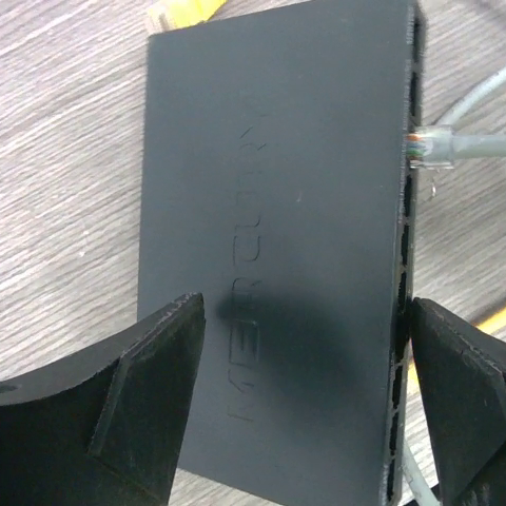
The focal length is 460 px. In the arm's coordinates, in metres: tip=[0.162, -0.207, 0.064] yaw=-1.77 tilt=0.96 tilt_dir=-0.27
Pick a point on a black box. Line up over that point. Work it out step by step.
Black box: at (286, 89)
Where the gripper would land: (305, 310)
Offset right in the picture ≈ -0.008 m
Offset up in the picture ≈ 0.066 m
Picture right, in the arm's axes = (cos(yaw), sin(yaw)) = (cos(-1.77), sin(-1.77)) = (-0.198, -0.980)
Picture up, in the arm's axes = (-sin(yaw), cos(yaw)) = (0.980, -0.198)
Move = offset right * picture right + offset up * picture up = -0.008 * (-0.198, -0.980) + 0.066 * (0.980, -0.198) = (0.066, -0.005) m
Target = tip + move = (0.162, -0.207) + (0.066, -0.005) = (0.228, -0.212) m
Length of the move = sqrt(0.066^2 + (-0.005)^2) = 0.066 m
Lined up before the move (within 0.02 m)? 0.066 >= 0.02, so no
